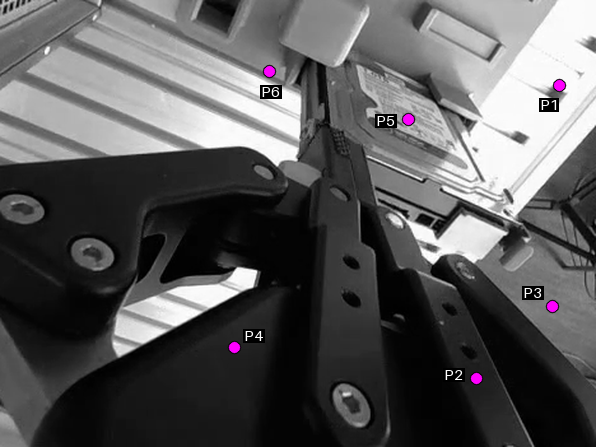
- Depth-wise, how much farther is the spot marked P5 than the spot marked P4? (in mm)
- 194 mm
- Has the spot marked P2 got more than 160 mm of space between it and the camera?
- no
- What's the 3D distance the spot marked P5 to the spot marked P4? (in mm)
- 219 mm
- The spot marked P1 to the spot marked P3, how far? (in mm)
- 1473 mm
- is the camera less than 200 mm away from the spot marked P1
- no
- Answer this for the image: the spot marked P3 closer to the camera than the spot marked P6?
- no
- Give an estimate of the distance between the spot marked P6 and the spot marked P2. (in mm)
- 301 mm
